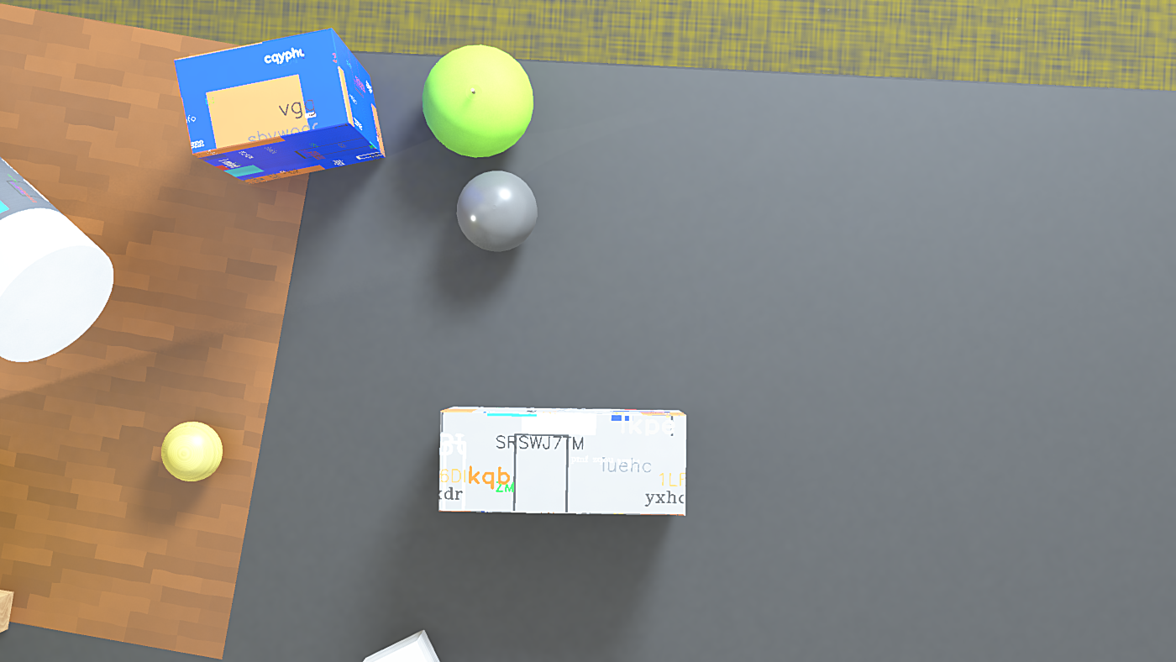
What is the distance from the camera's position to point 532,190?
1117 millimetres

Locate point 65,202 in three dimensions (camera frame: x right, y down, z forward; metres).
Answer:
(-0.385, -0.095, 1.119)

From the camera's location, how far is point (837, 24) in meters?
1.875

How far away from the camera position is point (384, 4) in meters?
1.878

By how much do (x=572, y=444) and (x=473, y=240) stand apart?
16.9cm

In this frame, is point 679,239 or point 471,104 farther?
point 679,239

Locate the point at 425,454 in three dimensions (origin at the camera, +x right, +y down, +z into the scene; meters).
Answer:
(-0.119, 0.091, 1.114)

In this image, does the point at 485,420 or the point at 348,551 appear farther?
the point at 348,551

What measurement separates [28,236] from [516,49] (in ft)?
3.409

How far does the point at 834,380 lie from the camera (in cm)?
111.3

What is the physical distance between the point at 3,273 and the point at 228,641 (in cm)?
34.8

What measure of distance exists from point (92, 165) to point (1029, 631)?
30.23 inches

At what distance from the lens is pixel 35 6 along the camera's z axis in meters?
1.880

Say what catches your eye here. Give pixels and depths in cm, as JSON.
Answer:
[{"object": "ball", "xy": [496, 211], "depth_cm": 106.0}]

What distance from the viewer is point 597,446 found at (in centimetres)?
101.7

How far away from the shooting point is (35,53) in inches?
44.13

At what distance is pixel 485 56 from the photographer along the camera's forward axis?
3.463 feet
